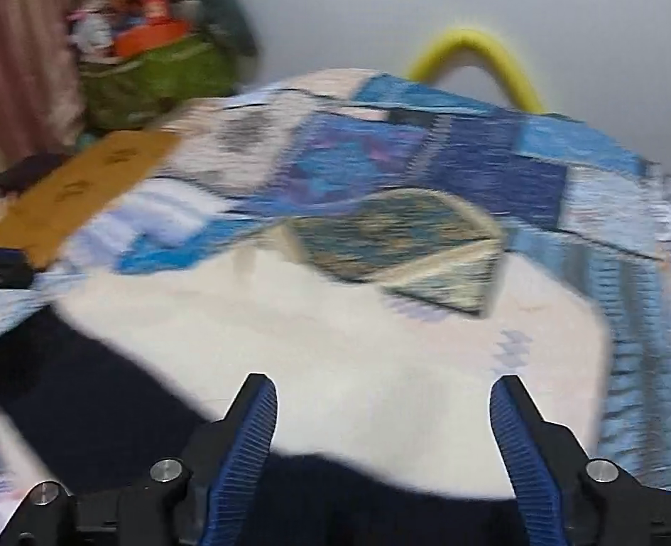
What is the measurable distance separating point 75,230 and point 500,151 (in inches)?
27.95

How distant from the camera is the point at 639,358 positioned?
0.257m

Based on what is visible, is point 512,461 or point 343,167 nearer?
point 512,461

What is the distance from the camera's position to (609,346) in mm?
260

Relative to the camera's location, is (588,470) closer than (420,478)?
Yes

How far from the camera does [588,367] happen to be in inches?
9.96

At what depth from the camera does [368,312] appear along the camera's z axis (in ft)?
0.988

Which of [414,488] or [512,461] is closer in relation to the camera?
[512,461]

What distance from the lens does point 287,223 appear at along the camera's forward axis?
47.5 centimetres

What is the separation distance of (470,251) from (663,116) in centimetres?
124.0

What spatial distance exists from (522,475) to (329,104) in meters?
0.740

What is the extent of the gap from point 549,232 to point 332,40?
1.334 metres

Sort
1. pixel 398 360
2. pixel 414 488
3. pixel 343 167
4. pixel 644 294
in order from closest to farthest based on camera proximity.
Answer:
pixel 414 488, pixel 398 360, pixel 644 294, pixel 343 167

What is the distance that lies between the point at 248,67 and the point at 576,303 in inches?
70.17

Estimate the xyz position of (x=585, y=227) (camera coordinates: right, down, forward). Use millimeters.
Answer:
(293, -56, 457)

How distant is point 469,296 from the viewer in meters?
0.325

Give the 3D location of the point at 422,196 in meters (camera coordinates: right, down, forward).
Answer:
(0.091, -0.082, 0.457)

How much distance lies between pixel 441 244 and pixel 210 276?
0.198 m

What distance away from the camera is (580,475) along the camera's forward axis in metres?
0.067

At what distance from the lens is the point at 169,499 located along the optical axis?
6.9 centimetres

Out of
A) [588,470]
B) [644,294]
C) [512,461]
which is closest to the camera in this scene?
[588,470]

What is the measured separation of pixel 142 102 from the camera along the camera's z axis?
1.486 m

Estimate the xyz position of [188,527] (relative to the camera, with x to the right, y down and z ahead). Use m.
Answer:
(-0.027, 0.044, 0.064)
